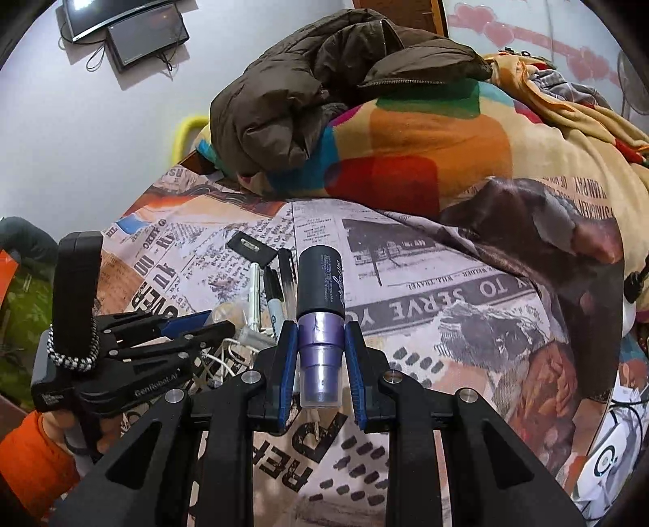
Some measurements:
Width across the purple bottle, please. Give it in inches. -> Roughly 0.9 inches.
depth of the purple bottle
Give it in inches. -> Roughly 4.9 inches from the viewpoint.
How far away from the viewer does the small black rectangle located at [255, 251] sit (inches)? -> Approximately 10.7 inches.
